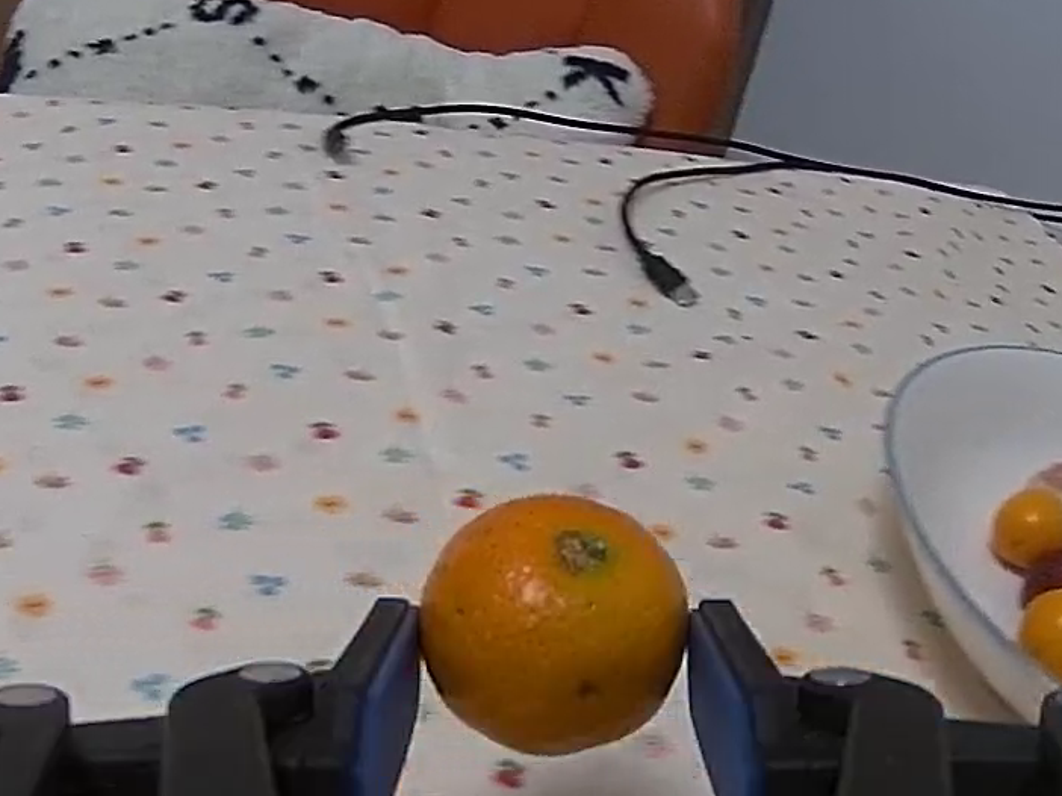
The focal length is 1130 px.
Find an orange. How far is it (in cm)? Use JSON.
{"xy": [551, 607], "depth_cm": 13.8}
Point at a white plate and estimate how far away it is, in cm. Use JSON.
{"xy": [979, 416], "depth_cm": 34.7}
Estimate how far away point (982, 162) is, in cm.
134.7
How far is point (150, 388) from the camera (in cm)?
30.3
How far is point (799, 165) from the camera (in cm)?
60.1
